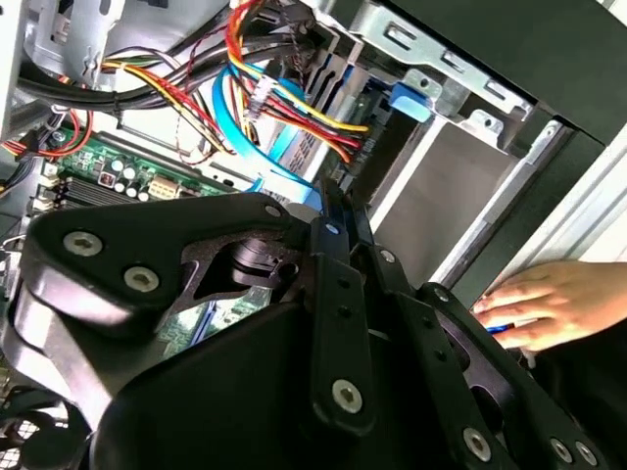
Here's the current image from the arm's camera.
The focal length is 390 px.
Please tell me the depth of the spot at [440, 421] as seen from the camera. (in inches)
Estimated at 2.7 in.
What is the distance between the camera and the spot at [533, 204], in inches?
The depth is 6.9 in.
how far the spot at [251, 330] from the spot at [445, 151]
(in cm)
I get 22.4 cm.
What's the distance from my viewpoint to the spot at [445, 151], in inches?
Depth: 10.3 in.
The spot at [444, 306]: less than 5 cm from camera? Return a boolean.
false
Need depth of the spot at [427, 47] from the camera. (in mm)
Estimated at 139 mm.
